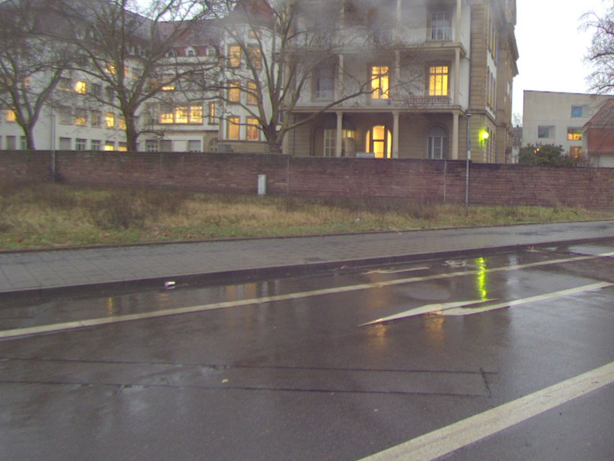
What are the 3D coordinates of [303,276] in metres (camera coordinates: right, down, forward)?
(-0.02, 0.70, 9.24)

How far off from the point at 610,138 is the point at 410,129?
34293 mm

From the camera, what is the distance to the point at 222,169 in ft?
116

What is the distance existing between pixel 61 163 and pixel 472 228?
3439cm

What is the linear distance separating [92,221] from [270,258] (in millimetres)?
4872

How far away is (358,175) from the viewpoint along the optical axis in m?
31.5

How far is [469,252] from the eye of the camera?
12183 millimetres

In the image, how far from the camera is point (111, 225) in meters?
12.7

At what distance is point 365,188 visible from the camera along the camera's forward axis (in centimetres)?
3141

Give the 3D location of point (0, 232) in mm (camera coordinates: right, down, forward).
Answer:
(-5660, -4, 11568)

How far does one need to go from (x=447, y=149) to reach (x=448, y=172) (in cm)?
1317

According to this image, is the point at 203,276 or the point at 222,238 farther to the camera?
the point at 222,238

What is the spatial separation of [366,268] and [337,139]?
33.1 meters

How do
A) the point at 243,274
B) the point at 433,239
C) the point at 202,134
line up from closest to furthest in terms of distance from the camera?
the point at 243,274, the point at 433,239, the point at 202,134

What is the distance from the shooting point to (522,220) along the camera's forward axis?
17810mm

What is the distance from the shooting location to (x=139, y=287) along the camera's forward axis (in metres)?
8.44

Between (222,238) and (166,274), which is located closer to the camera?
(166,274)

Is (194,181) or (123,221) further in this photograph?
(194,181)

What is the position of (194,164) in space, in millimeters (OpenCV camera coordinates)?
(-6788, -3990, 36010)

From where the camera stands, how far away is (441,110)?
136 ft

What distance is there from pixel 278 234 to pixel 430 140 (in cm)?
3259

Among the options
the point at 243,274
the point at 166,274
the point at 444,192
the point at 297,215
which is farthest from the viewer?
the point at 444,192

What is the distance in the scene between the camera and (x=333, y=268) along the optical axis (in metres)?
10.1
